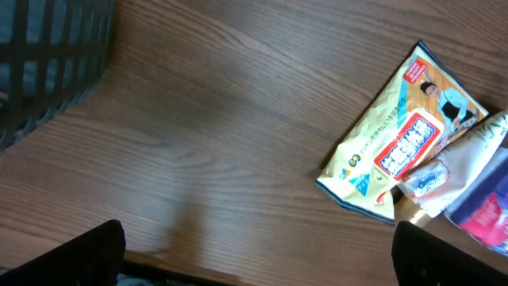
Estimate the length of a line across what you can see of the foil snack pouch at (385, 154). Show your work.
Actual span ≈ 22.7 cm
Edges: (341, 205), (454, 76)
Span in pixels = √((454 − 341)² + (205 − 76)²) = 171 px
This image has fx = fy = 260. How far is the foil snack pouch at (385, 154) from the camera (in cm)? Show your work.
Depth = focal length × actual span / span in pixels = 260 × 22.7 / 171 = 34.5 cm
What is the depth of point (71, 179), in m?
0.340
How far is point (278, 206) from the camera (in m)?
0.387
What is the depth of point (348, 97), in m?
0.345
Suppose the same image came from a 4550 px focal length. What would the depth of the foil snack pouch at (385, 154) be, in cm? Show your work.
Depth = focal length × actual span / span in pixels = 4550 × 22.7 / 171 = 604.0 cm
